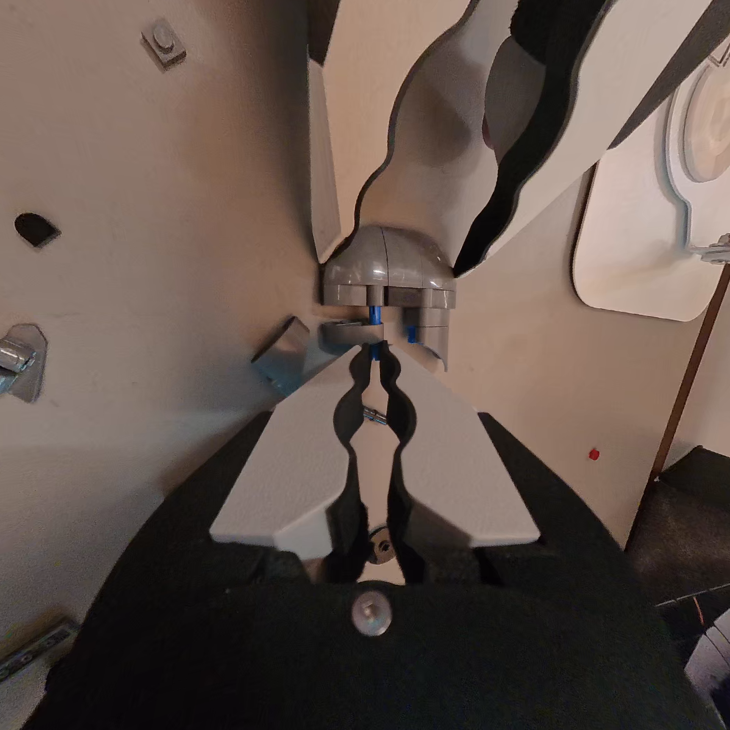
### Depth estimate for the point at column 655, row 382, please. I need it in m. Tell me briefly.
The depth of the point at column 655, row 382 is 0.264 m.

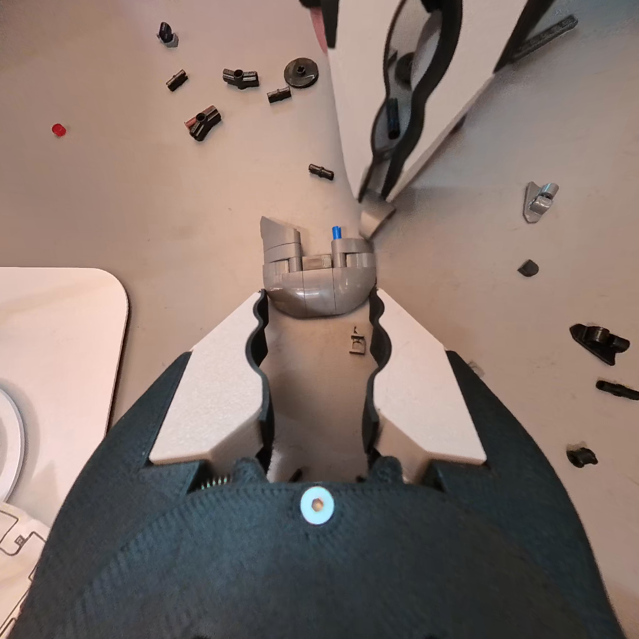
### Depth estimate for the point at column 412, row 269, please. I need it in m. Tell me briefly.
The depth of the point at column 412, row 269 is 0.154 m.

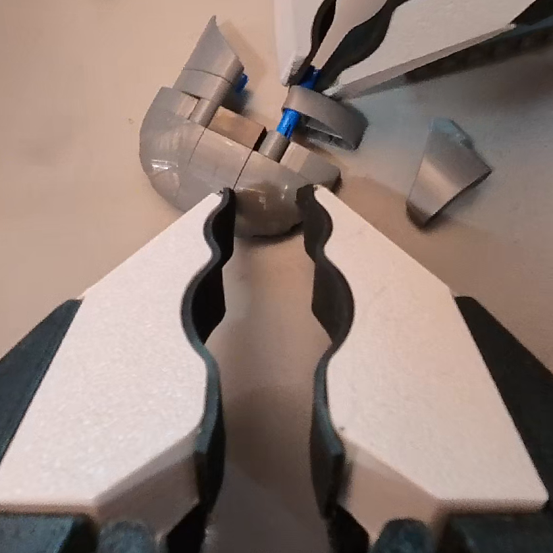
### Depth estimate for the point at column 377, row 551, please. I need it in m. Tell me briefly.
The depth of the point at column 377, row 551 is 0.059 m.

